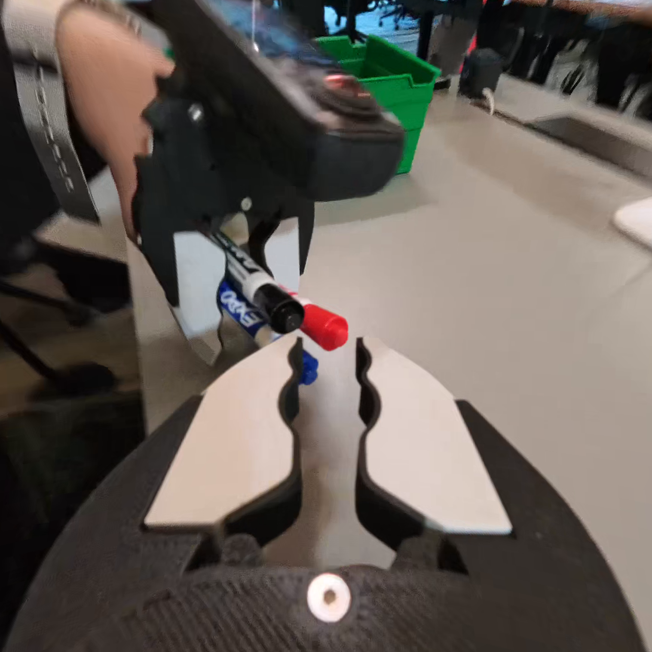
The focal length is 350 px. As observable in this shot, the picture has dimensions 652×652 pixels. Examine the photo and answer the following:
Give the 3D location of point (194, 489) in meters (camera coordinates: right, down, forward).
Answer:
(-0.027, 0.034, 0.067)

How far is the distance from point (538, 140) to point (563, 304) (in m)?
0.365

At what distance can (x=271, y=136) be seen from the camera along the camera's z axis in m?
0.117

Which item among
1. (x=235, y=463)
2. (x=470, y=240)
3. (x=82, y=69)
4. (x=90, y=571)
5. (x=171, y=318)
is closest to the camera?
(x=90, y=571)

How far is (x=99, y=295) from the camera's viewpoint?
133.8 centimetres

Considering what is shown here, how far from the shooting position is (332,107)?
0.359 feet

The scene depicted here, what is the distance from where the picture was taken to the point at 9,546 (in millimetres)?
206

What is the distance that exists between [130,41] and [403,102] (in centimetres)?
29.2

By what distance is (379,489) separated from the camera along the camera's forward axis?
0.068 metres

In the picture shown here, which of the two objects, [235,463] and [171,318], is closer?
[235,463]

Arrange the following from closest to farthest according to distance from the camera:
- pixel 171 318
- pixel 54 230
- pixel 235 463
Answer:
pixel 235 463 < pixel 171 318 < pixel 54 230

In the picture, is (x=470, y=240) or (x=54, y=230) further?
(x=54, y=230)

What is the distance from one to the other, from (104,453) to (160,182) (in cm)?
21.6

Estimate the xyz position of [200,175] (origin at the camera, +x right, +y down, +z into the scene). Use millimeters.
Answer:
(-56, -66, 165)

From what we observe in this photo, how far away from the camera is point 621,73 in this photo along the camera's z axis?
63.53 inches

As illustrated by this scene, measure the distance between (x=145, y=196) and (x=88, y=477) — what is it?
0.213 m

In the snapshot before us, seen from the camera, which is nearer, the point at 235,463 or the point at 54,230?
the point at 235,463

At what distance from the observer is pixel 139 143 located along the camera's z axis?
0.181m

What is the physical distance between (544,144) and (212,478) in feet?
2.075

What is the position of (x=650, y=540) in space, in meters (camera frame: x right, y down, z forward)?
(0.166, 0.111, 0.163)

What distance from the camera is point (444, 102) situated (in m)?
0.656

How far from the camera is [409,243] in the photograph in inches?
13.79

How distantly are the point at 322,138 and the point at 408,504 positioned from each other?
9.7 centimetres
